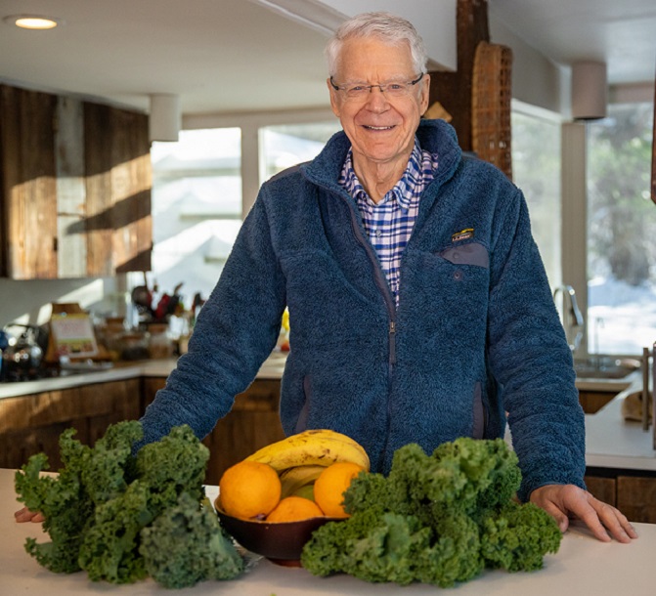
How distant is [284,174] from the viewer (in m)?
2.01

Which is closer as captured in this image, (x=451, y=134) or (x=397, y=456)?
(x=397, y=456)

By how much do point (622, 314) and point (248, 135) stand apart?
9.93 ft

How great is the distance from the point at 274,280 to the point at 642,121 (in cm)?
597

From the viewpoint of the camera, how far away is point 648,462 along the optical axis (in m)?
2.83

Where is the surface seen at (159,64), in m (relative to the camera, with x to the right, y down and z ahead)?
(-0.77, -1.07, 4.66)

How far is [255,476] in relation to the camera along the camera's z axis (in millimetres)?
1352

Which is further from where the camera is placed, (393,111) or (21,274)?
(21,274)

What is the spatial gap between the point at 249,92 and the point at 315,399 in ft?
12.8

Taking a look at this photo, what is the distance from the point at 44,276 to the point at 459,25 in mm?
2375

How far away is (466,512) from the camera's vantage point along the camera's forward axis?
1281mm

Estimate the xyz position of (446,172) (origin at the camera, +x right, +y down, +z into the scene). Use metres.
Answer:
(0.22, -0.23, 1.89)

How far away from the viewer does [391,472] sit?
4.24ft

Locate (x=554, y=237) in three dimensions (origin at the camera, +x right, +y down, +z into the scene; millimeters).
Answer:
(1641, -435, 7363)

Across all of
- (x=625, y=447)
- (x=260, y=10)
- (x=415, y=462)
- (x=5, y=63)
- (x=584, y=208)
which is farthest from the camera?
(x=584, y=208)

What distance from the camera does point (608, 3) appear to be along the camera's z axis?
5023 millimetres

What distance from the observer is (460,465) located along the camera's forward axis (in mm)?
1238

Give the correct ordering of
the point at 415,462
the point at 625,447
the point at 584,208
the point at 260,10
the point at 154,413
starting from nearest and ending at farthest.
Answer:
the point at 415,462 → the point at 154,413 → the point at 625,447 → the point at 260,10 → the point at 584,208

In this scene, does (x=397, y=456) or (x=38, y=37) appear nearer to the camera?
(x=397, y=456)

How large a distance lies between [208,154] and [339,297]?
4.74 meters

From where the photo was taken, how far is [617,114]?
24.2ft

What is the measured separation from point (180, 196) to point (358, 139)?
15.8 feet

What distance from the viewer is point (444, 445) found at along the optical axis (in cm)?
126
